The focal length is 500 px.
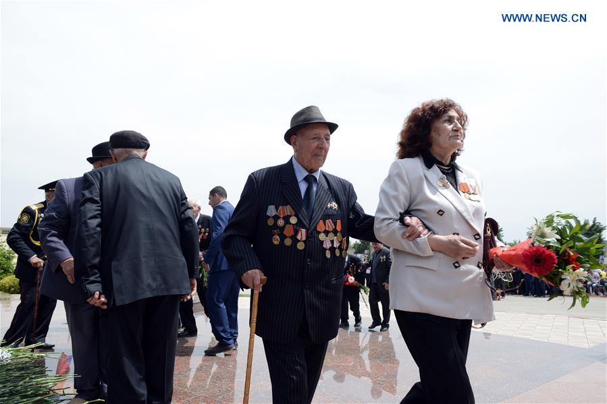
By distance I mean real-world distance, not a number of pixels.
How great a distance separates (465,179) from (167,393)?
7.93 feet

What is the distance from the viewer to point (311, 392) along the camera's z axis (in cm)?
307

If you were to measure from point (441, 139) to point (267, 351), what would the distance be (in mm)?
1627

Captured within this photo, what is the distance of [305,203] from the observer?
3.15 meters

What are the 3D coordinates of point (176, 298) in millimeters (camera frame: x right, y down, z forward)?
(-900, 684, 3576)

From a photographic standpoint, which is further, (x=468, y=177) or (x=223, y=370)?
(x=223, y=370)

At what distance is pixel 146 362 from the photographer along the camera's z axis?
11.2ft

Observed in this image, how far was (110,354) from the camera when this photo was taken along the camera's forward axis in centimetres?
319

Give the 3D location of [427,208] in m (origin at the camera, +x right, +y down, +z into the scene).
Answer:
(0.71, 0.03, 2.88)

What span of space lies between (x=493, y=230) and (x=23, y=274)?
6070 millimetres

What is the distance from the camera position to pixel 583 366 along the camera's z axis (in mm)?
6168

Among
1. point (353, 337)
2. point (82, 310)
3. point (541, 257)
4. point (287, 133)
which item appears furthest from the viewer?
point (353, 337)

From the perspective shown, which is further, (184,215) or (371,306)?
(371,306)

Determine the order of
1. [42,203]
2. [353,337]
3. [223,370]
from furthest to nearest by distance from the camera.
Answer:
[353,337]
[42,203]
[223,370]

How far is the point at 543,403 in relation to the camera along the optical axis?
4531 mm

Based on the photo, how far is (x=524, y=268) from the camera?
2730mm

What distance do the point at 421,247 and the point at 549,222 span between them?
739mm

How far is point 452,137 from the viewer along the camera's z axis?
9.92ft

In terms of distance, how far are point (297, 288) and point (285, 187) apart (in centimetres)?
63

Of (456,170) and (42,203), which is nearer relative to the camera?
(456,170)

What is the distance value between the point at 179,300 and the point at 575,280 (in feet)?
8.34

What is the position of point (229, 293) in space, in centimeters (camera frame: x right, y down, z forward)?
(-98, 123, 674)

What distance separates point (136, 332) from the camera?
3.30m
